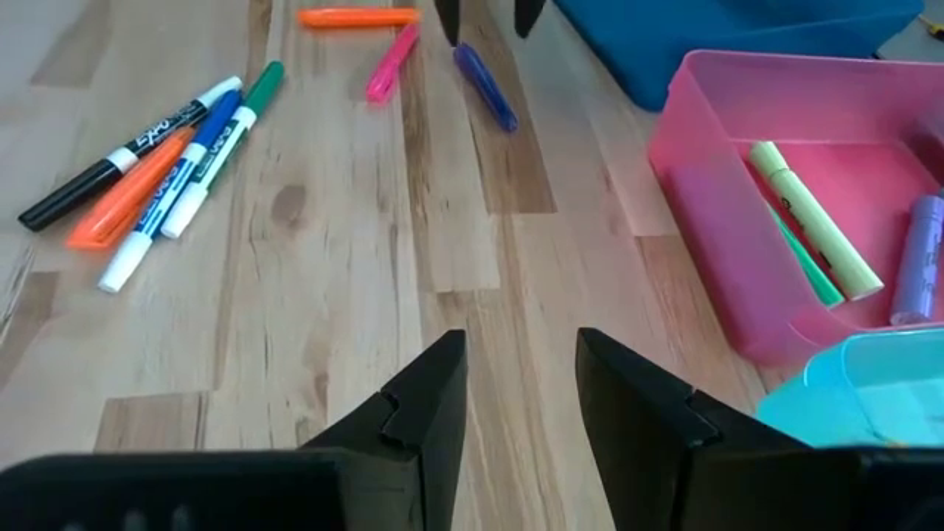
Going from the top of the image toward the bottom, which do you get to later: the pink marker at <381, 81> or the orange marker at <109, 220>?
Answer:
the orange marker
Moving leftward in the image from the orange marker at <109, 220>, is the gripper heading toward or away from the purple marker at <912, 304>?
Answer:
away from
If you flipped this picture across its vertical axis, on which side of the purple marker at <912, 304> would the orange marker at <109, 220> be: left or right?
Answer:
right
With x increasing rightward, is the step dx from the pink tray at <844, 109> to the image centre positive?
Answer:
no
